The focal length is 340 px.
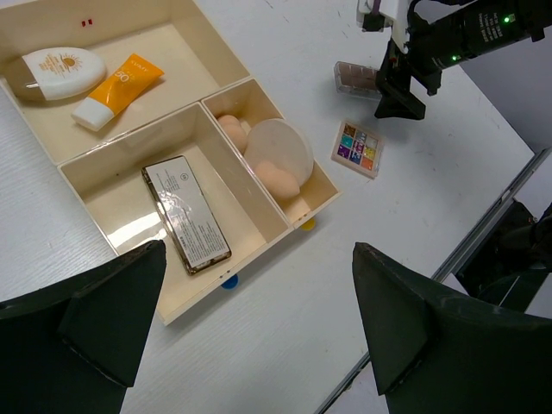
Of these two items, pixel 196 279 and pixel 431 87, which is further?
pixel 431 87

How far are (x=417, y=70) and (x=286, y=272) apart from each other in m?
0.298

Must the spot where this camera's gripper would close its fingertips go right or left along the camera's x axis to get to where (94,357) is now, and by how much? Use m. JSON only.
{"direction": "left", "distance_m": 0.043}

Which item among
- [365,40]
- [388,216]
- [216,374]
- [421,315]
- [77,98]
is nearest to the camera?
[421,315]

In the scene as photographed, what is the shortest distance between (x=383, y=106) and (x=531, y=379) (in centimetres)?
47.1

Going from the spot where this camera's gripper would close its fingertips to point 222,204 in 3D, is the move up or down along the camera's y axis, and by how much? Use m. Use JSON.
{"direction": "up", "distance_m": 0.023}

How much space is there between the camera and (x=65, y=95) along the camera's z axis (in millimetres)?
365

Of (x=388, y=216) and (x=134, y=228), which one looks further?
(x=388, y=216)

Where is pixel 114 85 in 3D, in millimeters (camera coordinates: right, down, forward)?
(-171, -137, 371)

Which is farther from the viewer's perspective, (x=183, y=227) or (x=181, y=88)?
(x=181, y=88)

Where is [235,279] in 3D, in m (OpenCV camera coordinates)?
(-0.035, 0.070, 0.342)

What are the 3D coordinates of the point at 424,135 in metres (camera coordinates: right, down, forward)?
(0.250, -0.120, 0.542)

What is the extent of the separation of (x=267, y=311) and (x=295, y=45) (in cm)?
39.3

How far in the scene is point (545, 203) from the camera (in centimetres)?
57.6

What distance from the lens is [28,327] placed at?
67 millimetres

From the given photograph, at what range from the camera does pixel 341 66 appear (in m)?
0.510

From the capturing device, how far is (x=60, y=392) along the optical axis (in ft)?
0.256

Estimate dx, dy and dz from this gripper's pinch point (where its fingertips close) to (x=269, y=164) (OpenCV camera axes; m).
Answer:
(0.005, -0.067, 0.225)

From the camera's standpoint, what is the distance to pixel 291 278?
399 mm

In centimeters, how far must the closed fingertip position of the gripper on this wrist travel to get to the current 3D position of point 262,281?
24.7

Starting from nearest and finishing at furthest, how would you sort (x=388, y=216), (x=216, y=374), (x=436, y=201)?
1. (x=216, y=374)
2. (x=388, y=216)
3. (x=436, y=201)

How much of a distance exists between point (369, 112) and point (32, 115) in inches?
17.40

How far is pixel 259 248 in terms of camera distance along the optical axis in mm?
365

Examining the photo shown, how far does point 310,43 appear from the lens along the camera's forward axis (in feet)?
1.730

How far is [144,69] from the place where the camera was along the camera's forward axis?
0.398 meters

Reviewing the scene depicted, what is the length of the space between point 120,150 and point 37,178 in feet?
0.324

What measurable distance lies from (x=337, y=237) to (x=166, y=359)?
0.798ft
